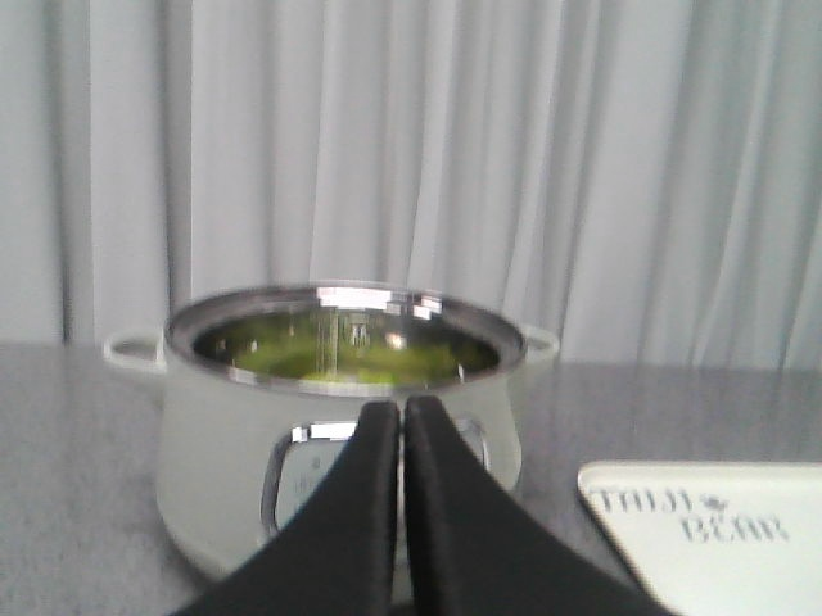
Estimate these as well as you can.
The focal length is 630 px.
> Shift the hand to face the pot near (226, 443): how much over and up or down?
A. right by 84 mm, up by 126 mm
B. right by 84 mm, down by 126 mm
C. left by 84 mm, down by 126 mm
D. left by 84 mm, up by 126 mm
C. left by 84 mm, down by 126 mm
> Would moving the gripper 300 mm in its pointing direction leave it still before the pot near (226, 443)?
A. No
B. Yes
A. No
